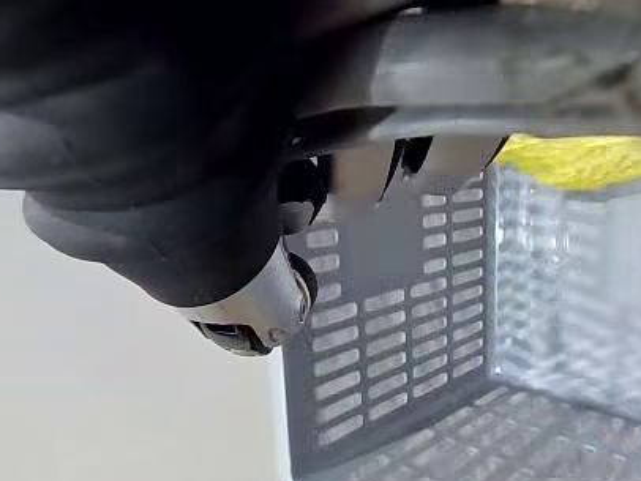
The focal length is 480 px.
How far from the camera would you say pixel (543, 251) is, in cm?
35.5cm
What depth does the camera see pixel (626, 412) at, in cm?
32.4cm
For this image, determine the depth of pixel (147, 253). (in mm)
72mm
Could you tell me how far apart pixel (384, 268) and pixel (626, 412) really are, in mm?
180mm
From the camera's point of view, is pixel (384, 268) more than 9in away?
yes
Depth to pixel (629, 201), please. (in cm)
31.7cm
